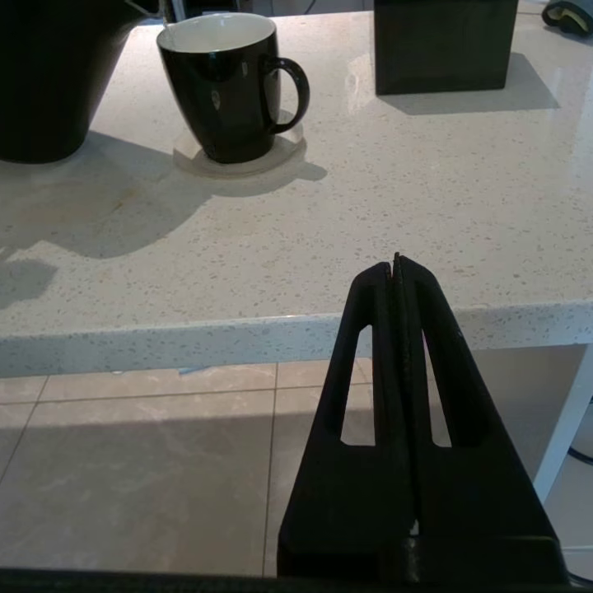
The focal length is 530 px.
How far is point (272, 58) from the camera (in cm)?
39.1
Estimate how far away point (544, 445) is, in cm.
40.5
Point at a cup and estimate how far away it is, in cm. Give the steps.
Position in the image: (229, 91)
Edges: (176, 101), (287, 58)
Size in pixels = sqrt((287 - 176)^2 + (101 - 58)^2) = 119 px
Physical size ≈ 9.0 cm
Depth = focal length * physical size / size in pixels = 530 * 9.0 / 119 = 40.1 cm
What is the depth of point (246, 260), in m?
0.341
